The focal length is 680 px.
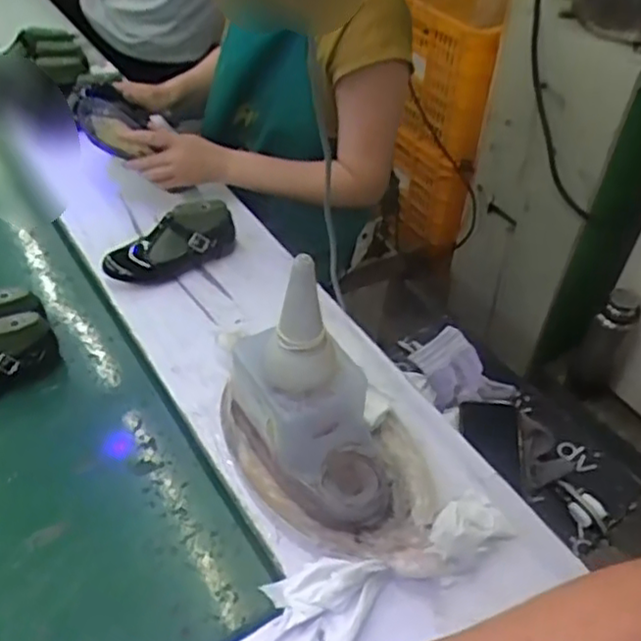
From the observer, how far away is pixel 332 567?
654mm

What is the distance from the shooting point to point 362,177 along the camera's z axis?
1129 mm

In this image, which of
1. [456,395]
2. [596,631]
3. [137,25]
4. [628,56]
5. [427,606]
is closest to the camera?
[596,631]

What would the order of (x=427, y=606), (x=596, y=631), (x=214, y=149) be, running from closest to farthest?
(x=596, y=631)
(x=427, y=606)
(x=214, y=149)

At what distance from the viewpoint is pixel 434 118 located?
1791mm

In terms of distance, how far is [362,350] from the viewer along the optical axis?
0.87 metres

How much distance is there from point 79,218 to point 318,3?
474 mm

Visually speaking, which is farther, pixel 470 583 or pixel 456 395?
pixel 456 395

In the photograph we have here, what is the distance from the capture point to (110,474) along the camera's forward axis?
79.6 cm

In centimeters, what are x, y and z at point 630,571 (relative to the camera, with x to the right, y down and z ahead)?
(16.5, 13.4, 36.4)

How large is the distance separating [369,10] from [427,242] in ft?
3.83

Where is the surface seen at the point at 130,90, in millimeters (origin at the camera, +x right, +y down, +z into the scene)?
(-332, -403, 1198)

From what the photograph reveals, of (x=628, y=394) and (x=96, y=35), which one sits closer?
(x=628, y=394)

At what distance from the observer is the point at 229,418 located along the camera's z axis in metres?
0.77

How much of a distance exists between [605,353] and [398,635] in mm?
1060

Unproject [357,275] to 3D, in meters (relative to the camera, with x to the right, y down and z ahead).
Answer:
(0.068, -0.082, 1.260)

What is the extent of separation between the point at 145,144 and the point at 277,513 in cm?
58.1

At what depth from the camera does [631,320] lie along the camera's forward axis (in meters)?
1.45

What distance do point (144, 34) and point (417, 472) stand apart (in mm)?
1548

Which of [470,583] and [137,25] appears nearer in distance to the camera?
[470,583]

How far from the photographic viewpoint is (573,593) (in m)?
0.36

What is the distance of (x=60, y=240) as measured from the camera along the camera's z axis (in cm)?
107.6

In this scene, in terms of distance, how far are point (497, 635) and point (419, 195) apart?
1715 mm
